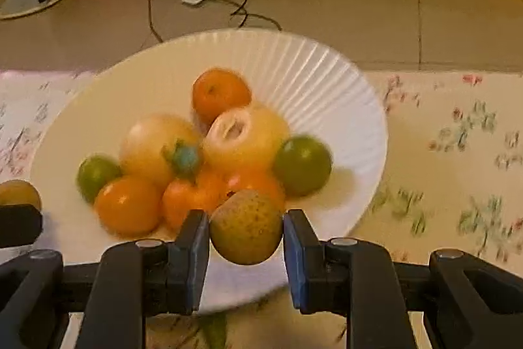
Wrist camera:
<question>Suppose the green tomato seen at (301, 168) is pushed on its right side, camera view. Does it slide toward the orange fruit seen at (218, 92)?</question>
<answer>Yes</answer>
<question>Which way would a fan aimed from the orange fruit seen at (218, 92) at the green tomato seen at (301, 168) push the air, right or left as seen by the camera?</question>
<answer>Right</answer>
<question>If you rotated this photo by 180 degrees, would the orange fruit seen at (218, 92) be the lower of the two, compared with the green tomato seen at (301, 168)?</question>
<answer>Yes</answer>
